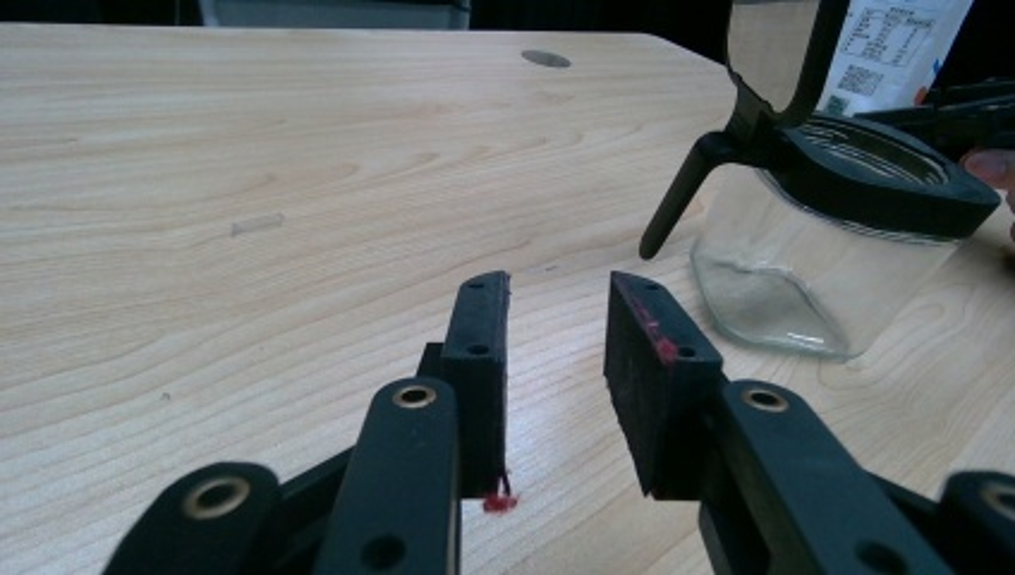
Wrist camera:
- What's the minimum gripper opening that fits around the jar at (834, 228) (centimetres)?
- 10.7 centimetres
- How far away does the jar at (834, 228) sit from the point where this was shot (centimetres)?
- 18.2 centimetres
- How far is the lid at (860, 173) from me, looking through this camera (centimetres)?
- 17.2 centimetres
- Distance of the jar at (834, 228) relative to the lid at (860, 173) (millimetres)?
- 20 millimetres
